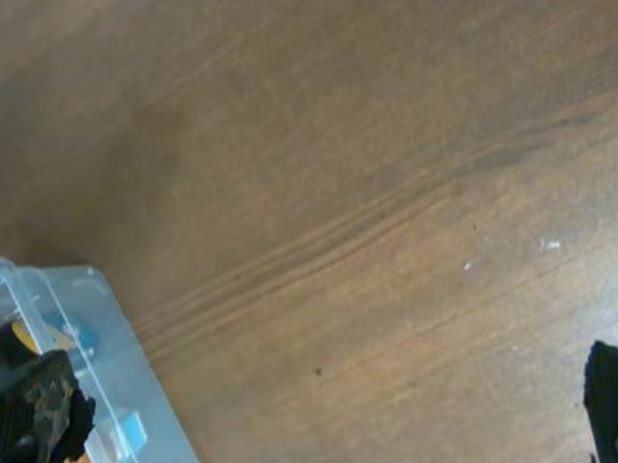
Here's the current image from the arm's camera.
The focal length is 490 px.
Give the depth of the container @ <61, 299> relative to the camera.
32.5 cm

How far must I translate sideways so my jaws align with the container @ <61, 299>?
left: 16.7 cm

